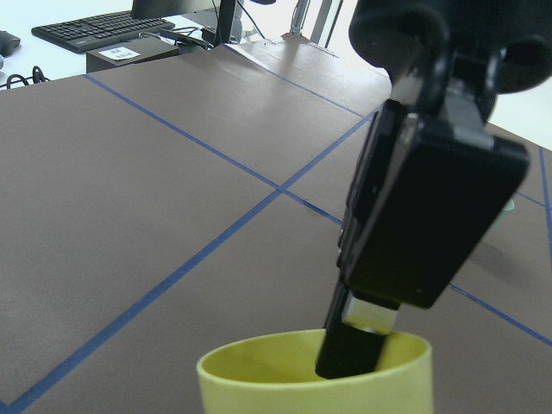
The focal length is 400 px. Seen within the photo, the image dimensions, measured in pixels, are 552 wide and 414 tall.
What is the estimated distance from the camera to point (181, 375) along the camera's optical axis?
1.047 feet

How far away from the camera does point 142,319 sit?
1.142 feet

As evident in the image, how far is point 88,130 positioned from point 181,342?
0.349m

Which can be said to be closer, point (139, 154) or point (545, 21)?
point (545, 21)

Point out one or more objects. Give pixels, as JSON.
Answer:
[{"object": "cup", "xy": [260, 379]}]

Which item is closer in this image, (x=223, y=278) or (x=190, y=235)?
(x=223, y=278)

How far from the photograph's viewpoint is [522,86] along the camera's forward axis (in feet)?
0.488

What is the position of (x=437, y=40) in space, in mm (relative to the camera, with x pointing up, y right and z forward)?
(53, 51, 125)

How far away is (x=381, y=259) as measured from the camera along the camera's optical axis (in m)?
0.121

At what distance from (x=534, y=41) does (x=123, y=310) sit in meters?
0.341

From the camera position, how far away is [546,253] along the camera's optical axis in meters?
0.640

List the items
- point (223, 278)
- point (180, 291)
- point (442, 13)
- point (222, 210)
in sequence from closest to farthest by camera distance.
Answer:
point (442, 13), point (180, 291), point (223, 278), point (222, 210)

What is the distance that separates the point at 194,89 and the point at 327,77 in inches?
16.24

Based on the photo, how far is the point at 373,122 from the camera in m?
0.140

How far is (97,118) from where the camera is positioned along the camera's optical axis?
57.5cm

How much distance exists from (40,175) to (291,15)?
1.021m

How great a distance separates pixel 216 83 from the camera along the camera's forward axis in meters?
0.795

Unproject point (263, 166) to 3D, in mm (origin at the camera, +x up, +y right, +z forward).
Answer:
(64, -19, 604)
